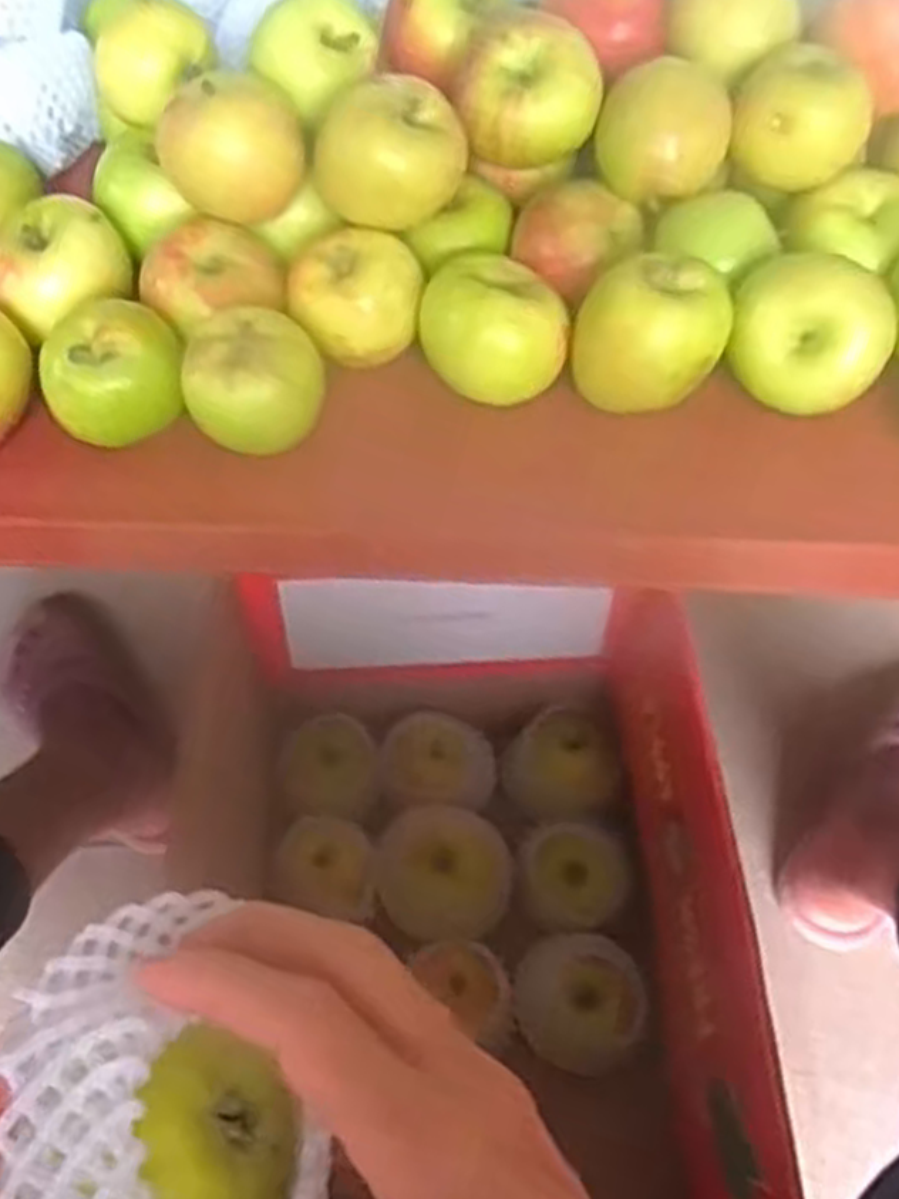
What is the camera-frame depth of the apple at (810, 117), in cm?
49.1
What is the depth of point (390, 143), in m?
0.47
